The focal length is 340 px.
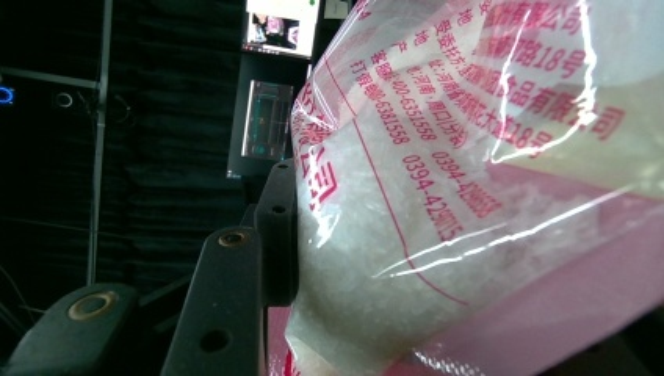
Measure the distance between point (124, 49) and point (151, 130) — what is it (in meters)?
0.396

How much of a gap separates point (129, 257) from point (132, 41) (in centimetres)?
112.5

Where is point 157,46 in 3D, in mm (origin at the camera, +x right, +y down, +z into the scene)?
(-840, -684, 1627)

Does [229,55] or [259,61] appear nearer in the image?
[259,61]

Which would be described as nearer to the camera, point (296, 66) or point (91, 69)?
point (296, 66)

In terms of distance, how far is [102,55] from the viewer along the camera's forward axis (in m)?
1.613

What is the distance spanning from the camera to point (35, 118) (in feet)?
5.483

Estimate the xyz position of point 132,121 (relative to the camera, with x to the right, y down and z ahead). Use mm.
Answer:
(-1003, -336, 1700)

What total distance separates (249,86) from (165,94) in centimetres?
52.0

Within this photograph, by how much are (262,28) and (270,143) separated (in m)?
0.473

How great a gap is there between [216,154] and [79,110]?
69.9 centimetres

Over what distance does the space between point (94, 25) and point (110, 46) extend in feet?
0.361

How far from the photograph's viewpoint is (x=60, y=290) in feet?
6.301

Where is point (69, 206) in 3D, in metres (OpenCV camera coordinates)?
(-1.384, 0.094, 1.780)

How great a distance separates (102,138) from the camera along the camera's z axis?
170.7 centimetres

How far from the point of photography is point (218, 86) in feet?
5.503

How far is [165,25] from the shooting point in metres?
1.611

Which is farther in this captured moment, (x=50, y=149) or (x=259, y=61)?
(x=50, y=149)

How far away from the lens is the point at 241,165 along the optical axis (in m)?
1.539

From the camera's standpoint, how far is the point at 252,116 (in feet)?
4.873

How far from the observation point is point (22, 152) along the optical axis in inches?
67.25
